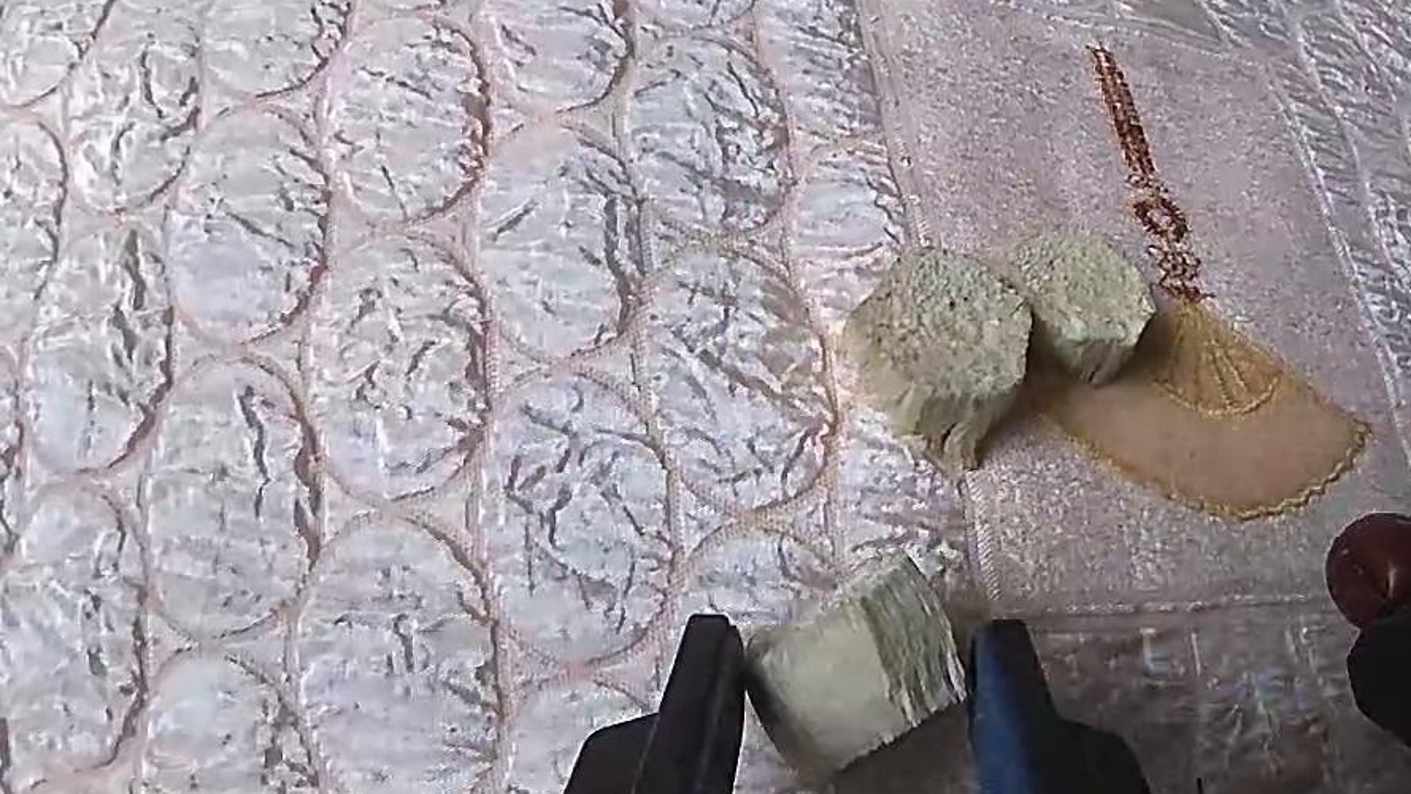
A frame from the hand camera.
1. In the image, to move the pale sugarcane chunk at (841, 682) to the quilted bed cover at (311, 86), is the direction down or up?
up
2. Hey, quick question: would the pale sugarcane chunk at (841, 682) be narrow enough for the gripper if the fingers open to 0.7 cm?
no
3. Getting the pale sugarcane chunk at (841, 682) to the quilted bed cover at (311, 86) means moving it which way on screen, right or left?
left
